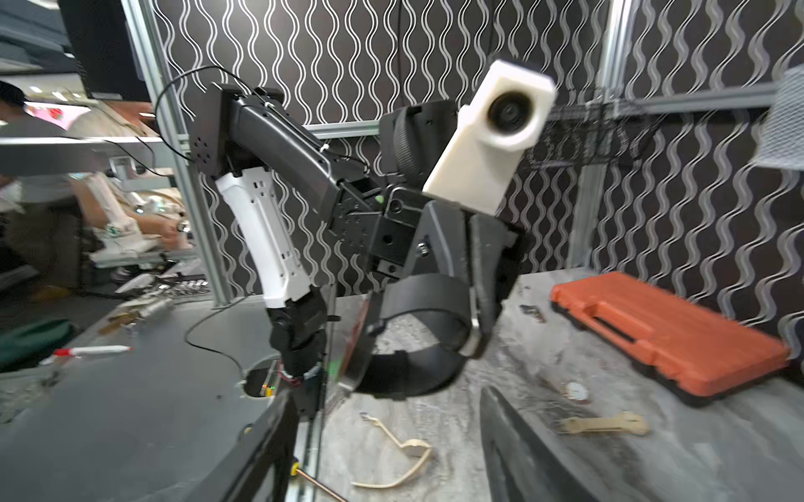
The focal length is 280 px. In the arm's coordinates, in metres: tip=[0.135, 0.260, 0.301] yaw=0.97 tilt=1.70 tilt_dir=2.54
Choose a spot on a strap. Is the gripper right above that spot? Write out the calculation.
Strap: at (418, 300)
Where the gripper would land: below the picture
Error right in the picture ≈ 0.011 m
Error up in the picture ≈ 0.021 m
Picture right, in the arm's axes = (cos(yaw), sin(yaw)) = (cos(0.97), sin(0.97)) = (0.565, 0.825)
Picture up, in the arm's axes = (-sin(yaw), cos(yaw)) = (-0.825, 0.565)
Move = error right · picture right + error up · picture up = 0.011 · (0.565, 0.825) + 0.021 · (-0.825, 0.565) = (-0.011, 0.021) m
New position = tip + move = (0.135, 0.260) + (-0.011, 0.021) = (0.124, 0.281) m
Length of the move = √((-0.011)² + 0.021²) = 0.024 m
Lined up (within 0.02 m)? 0.024 ≥ 0.02, so no
